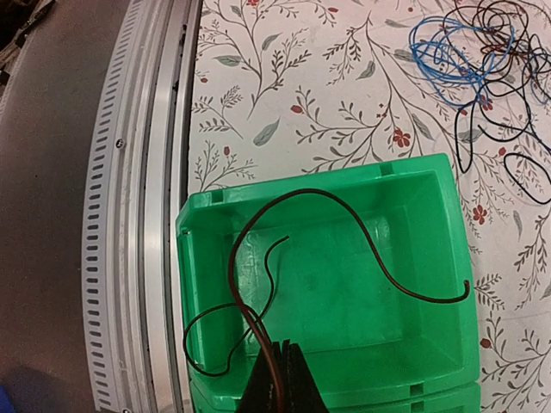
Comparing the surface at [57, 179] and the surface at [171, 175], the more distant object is the surface at [57, 179].
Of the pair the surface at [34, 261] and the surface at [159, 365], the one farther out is the surface at [34, 261].
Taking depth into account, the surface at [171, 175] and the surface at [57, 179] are 0.181 m apart.
